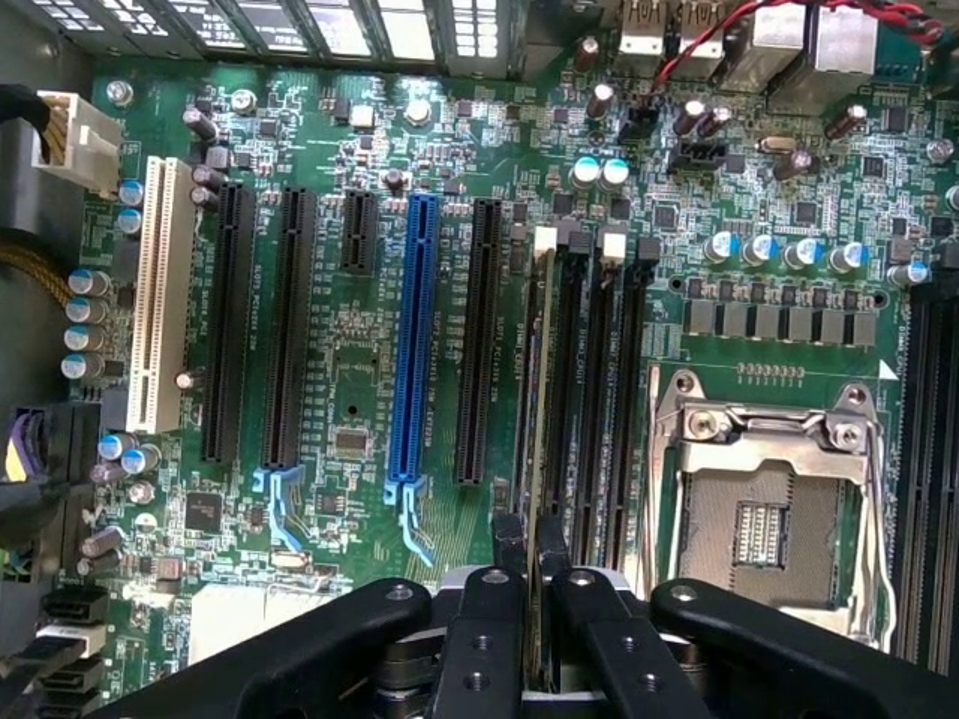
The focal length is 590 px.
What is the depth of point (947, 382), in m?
0.19
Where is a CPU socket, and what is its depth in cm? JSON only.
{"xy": [764, 510], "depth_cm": 18.8}
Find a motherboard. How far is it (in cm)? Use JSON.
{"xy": [375, 433], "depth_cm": 19.3}
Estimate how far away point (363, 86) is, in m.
0.19
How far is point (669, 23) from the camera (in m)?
0.18
